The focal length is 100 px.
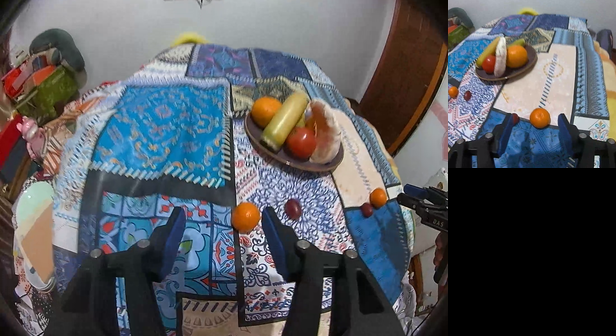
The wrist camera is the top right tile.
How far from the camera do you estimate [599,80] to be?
23.1 centimetres

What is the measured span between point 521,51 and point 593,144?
0.803 ft

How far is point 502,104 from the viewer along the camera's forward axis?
0.704 feet

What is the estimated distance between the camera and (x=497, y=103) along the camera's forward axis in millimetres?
216

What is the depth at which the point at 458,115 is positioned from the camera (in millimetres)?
201

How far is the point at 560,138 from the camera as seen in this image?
6.41 inches

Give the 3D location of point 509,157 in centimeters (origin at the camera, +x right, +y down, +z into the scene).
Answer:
(-4.1, 12.9, 14.4)

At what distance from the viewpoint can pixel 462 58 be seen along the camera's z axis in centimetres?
35.3

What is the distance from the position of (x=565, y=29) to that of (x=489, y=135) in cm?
50.4

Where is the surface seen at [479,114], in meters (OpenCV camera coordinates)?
(-0.121, 0.068, 0.204)

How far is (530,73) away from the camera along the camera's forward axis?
0.871 ft

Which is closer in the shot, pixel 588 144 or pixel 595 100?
pixel 588 144

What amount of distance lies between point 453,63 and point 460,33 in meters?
1.31

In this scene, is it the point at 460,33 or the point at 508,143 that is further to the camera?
the point at 460,33

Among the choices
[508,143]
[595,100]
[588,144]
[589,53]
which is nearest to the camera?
[588,144]

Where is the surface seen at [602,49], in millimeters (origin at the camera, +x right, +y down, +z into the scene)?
(328, -168, 375)

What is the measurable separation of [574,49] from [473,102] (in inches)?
13.67

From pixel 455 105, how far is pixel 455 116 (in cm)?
4.1

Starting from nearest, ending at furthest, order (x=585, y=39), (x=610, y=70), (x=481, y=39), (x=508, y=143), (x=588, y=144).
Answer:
1. (x=588, y=144)
2. (x=508, y=143)
3. (x=610, y=70)
4. (x=585, y=39)
5. (x=481, y=39)

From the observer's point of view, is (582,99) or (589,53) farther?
(589,53)

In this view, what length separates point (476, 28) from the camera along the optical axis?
1302mm

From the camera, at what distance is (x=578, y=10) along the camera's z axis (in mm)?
949

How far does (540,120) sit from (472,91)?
0.20m
